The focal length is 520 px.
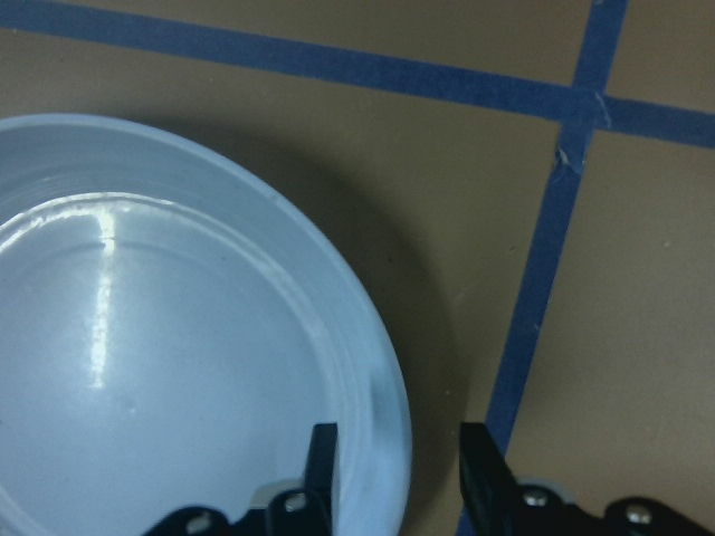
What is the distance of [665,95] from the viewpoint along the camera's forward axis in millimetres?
150

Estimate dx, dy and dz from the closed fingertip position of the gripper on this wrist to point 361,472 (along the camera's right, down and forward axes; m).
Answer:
(-0.012, 0.013, 0.022)

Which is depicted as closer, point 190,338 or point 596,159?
point 596,159

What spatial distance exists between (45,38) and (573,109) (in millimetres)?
165

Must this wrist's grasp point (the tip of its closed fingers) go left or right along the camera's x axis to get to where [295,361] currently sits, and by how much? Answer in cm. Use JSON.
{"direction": "left", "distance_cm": 3.5}

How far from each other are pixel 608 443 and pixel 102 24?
0.214 m

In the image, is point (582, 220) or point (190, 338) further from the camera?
point (190, 338)

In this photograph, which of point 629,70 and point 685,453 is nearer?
point 629,70

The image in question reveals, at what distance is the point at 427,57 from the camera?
153 mm

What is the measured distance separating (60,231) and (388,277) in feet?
0.370

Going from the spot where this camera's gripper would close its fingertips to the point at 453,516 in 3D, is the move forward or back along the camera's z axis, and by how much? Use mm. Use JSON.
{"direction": "forward", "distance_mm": 27}

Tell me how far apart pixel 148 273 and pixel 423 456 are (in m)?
0.115

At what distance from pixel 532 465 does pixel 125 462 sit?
150 mm

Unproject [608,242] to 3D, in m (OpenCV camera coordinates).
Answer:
(0.076, -0.007, 0.161)

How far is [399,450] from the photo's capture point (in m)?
0.163

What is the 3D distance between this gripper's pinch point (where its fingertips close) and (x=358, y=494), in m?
0.036

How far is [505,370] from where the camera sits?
173mm

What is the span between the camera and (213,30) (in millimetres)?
157

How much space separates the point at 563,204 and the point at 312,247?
7.9 cm

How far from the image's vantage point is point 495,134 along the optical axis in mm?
156

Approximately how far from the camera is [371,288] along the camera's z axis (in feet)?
0.559

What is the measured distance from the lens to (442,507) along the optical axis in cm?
18.6

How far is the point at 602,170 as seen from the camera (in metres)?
0.156

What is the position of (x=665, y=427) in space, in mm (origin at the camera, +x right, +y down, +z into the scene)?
(101, 55, 173)

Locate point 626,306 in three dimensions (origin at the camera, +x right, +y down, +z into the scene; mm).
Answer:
(84, 13, 165)
